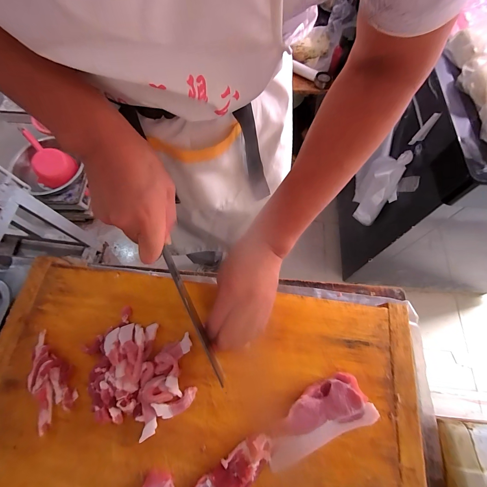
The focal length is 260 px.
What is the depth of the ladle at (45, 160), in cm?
126.8
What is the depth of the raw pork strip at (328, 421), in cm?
31.4
